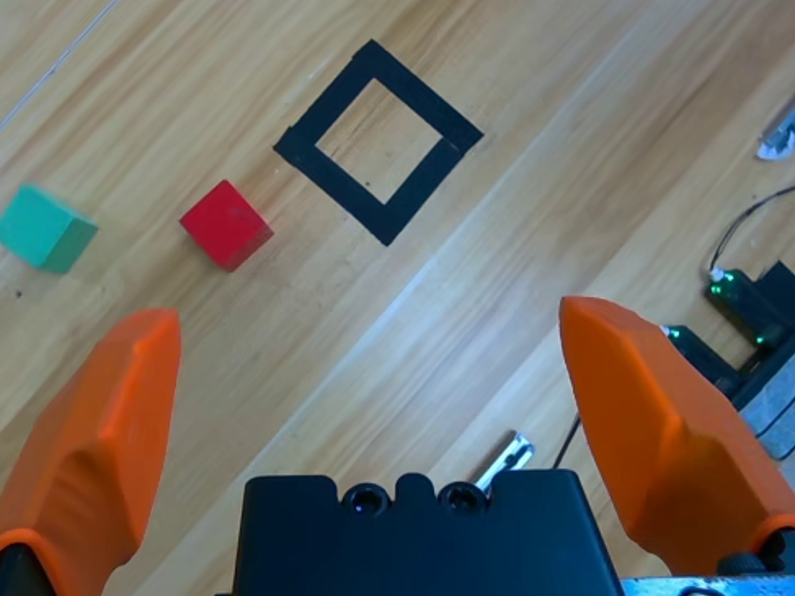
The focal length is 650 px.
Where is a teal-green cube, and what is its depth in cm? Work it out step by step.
Position in the image: (41, 229)
Edges: (8, 207), (79, 254)
Apparent size = √((79 - 8)² + (254 - 207)²) = 85 px
Actual size ≈ 5.1 cm
Depth = focal length × actual size / apparent size = 650 × 5.1 / 85 = 39.0 cm
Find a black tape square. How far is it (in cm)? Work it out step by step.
Position in the image: (386, 221)
Edges: (322, 94), (435, 190)
Apparent size = √((435 - 322)² + (190 - 94)²) = 148 px
Actual size ≈ 10.2 cm
Depth = focal length × actual size / apparent size = 650 × 10.2 / 148 = 44.8 cm
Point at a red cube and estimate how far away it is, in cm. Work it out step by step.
Position in the image: (226, 227)
Edges: (201, 199), (250, 253)
Apparent size = √((250 - 201)² + (253 - 199)²) = 73 px
Actual size ≈ 4.5 cm
Depth = focal length × actual size / apparent size = 650 × 4.5 / 73 = 40.1 cm
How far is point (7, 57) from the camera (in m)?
0.445
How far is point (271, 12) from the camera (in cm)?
44.4
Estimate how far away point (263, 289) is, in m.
0.432
